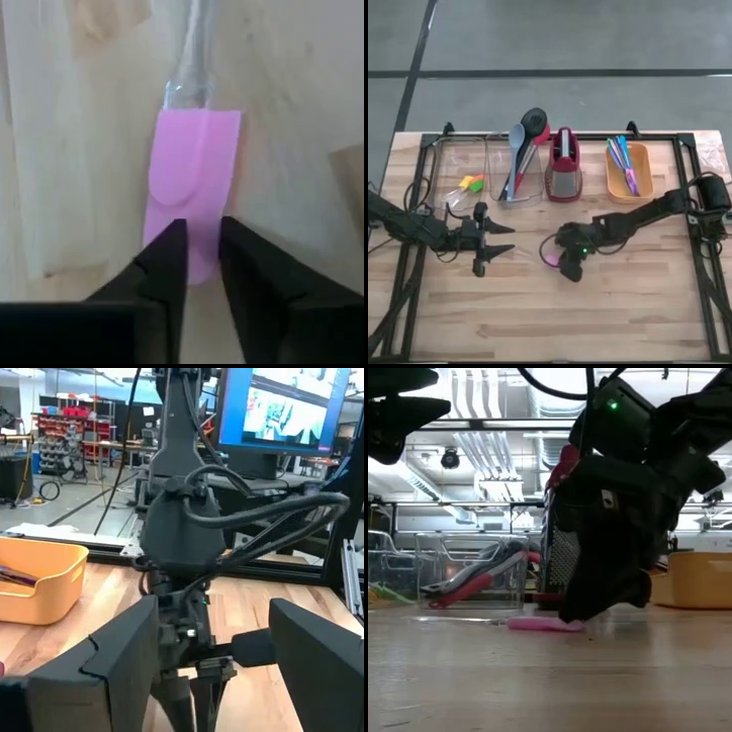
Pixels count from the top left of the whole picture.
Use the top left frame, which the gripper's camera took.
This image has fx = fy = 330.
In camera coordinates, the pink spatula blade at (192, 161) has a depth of 8.9 centimetres.
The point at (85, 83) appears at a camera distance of 10.6 centimetres.
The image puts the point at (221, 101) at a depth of 8.6 centimetres.
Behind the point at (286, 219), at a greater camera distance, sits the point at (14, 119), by 4.3 centimetres.
